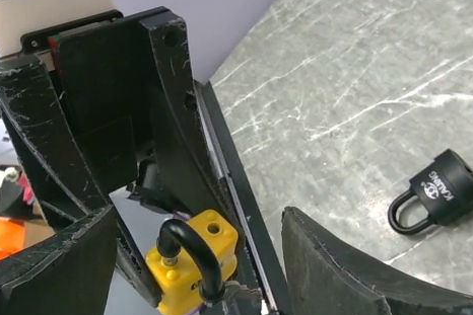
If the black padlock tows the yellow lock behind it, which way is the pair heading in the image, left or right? right
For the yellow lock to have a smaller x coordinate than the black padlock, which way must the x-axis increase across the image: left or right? right
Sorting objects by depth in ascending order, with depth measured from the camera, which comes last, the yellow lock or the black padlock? the black padlock
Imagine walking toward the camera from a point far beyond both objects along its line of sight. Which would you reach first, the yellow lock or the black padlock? the black padlock
